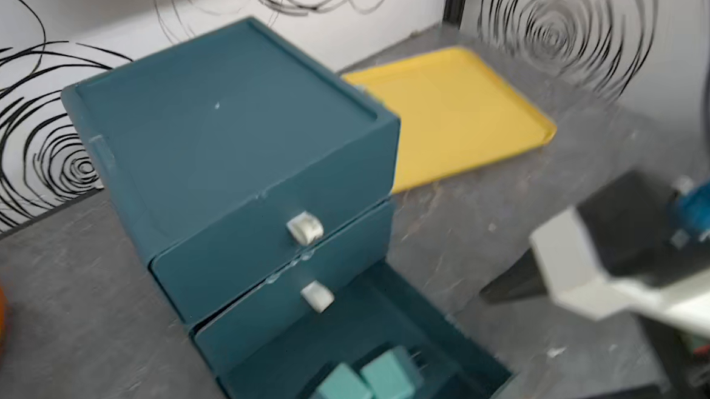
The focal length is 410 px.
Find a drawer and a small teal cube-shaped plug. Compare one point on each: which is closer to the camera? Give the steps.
Drawer: pixel (229, 139), depth ≈ 28.2 cm
Small teal cube-shaped plug: pixel (394, 379), depth ≈ 36.4 cm
Comparison: 28.2 < 36.4
Answer: drawer
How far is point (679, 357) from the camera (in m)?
0.176
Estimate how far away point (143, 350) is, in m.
0.426
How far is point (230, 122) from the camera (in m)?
0.294
